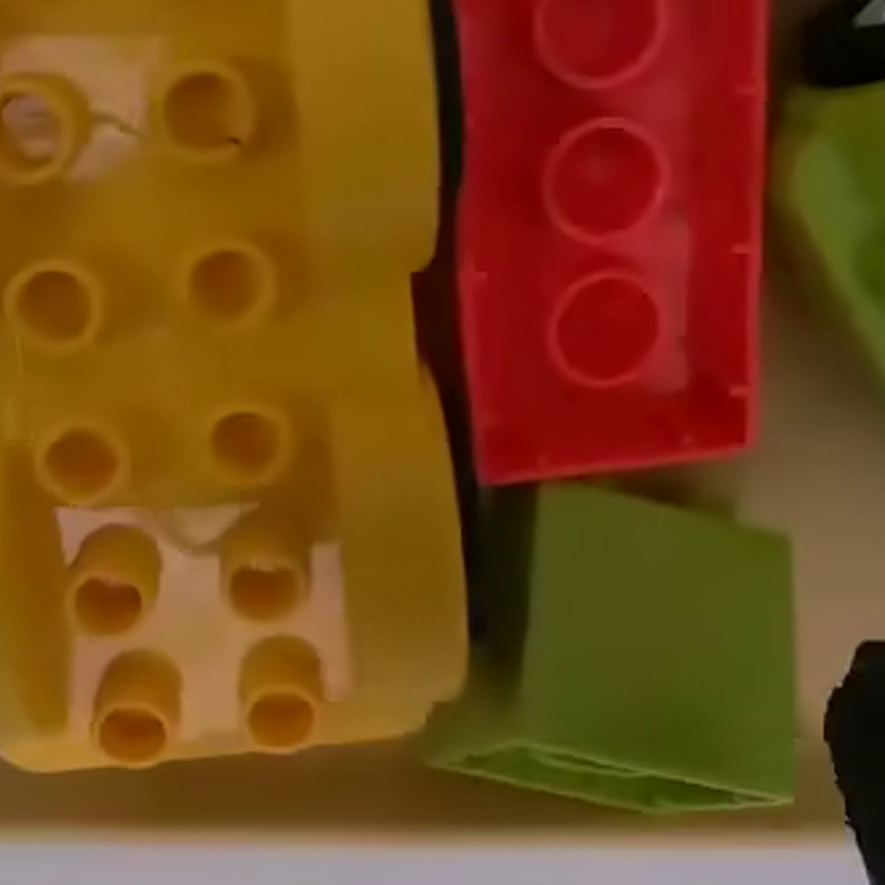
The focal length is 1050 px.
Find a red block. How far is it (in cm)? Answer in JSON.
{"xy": [529, 246], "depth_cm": 11.0}
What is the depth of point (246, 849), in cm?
14.0
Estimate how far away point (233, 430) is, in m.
0.107
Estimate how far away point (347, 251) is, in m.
0.098
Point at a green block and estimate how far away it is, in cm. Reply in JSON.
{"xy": [659, 638], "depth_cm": 11.3}
